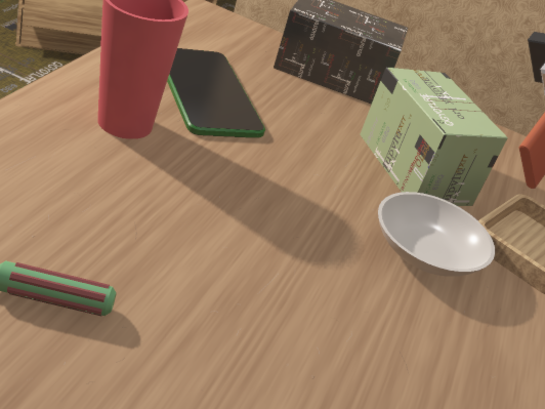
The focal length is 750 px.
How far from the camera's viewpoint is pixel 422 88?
68.9 cm

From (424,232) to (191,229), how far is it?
0.203m

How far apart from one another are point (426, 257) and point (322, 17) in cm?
30.9

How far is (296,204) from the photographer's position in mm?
625

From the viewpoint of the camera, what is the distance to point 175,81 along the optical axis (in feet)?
2.370

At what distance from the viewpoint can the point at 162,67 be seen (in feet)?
1.973

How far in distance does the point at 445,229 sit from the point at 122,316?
0.296m

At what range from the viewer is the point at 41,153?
1.933 ft

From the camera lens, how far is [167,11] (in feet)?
2.034

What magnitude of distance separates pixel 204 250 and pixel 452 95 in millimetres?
294

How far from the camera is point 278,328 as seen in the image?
1.651 ft

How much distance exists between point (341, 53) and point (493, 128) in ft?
0.664

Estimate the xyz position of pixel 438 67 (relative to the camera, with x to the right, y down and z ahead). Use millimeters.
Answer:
(232, -191, 1044)

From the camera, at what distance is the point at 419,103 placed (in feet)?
2.173

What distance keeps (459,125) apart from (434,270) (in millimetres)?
147

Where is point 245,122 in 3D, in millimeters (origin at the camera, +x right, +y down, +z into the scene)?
(-25, -76, 695)

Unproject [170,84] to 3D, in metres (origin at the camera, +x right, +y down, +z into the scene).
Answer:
(-0.098, -0.115, 0.721)

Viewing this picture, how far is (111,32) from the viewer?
1.902ft
